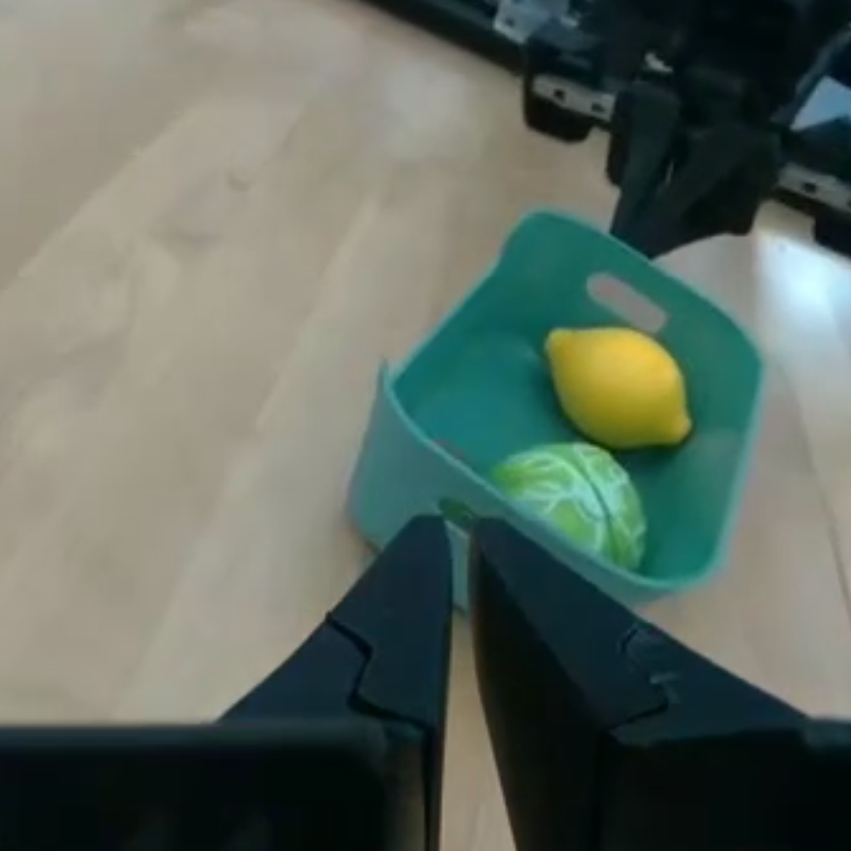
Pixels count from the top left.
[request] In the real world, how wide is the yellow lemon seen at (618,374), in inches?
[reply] Approximately 1.7 in.
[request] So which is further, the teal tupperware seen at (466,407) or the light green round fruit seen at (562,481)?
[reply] The teal tupperware, I'd say.
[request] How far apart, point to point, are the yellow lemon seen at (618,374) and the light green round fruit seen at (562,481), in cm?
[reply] They're about 7.0 cm apart.
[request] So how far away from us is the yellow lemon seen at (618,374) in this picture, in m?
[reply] It's about 0.291 m away.
